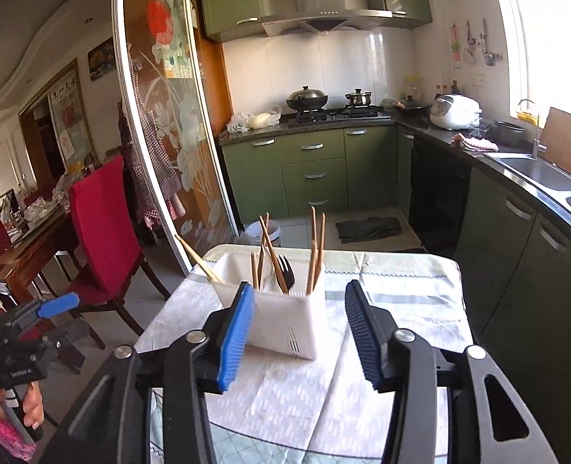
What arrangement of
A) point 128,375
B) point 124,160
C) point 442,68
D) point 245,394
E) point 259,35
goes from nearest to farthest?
point 128,375, point 245,394, point 124,160, point 442,68, point 259,35

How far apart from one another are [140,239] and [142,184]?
4.330ft

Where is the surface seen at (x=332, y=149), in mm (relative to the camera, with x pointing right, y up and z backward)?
(327, 578, -1685)

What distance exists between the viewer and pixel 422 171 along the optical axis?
1282 mm

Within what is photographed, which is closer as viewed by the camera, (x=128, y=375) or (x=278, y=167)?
(x=128, y=375)

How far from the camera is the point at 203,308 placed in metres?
0.478

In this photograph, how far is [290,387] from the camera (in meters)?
0.316

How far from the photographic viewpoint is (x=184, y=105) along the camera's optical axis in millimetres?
1211

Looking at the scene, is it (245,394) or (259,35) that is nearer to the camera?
(245,394)

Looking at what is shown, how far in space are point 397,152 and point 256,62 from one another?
1400 mm

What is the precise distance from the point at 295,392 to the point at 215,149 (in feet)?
5.479

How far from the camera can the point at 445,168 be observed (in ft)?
3.337

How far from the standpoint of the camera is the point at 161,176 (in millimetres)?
985

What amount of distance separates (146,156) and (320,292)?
0.886 m

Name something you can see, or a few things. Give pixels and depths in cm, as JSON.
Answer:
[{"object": "fork", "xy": [286, 271], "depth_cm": 33.0}]

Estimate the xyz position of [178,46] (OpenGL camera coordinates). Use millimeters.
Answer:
(-634, 1060, -1058)

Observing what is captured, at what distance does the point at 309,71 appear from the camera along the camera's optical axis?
1841 millimetres

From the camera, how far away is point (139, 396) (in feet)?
0.180
